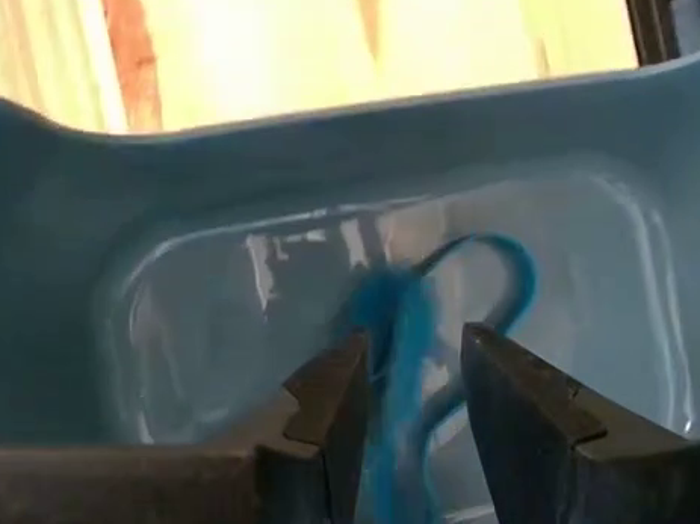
The point at [176, 64] is at a depth of 8 inches.
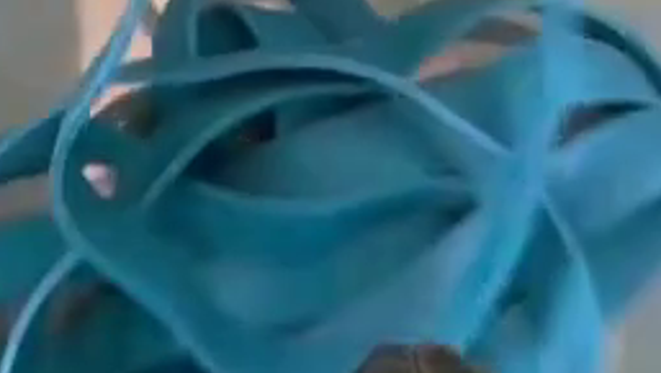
The point at [541, 45] is at a depth of 7 inches.
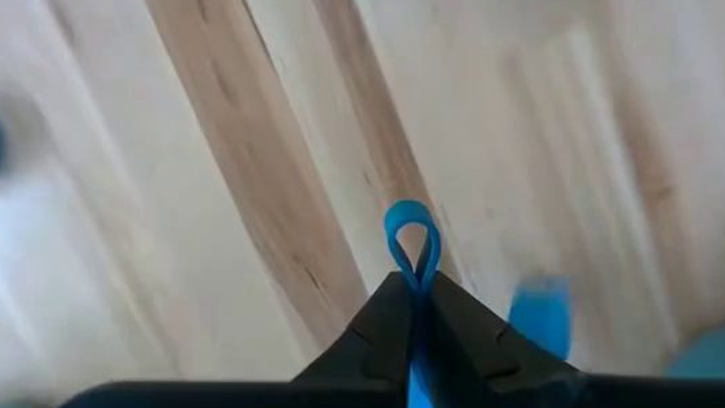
The point at [540, 125] is at a depth of 8 inches.
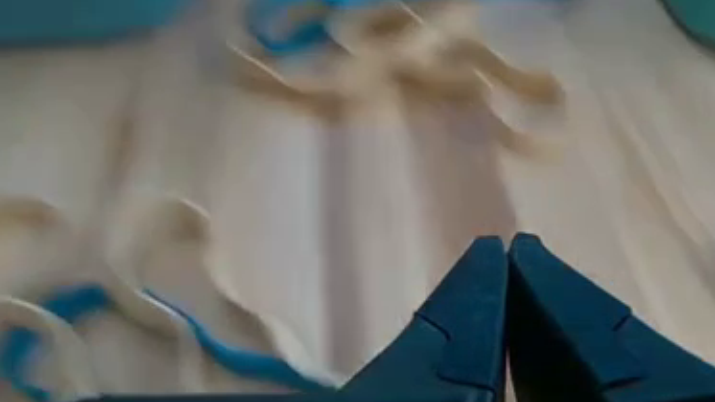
The counter at pixel [405, 291] is at a depth of 10 inches.
